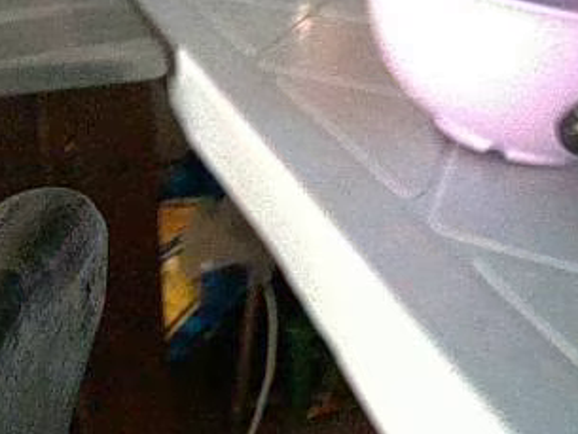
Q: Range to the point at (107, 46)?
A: 397 millimetres
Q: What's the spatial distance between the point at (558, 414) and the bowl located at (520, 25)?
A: 116 millimetres
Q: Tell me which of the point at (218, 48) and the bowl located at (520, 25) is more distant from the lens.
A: The point at (218, 48)
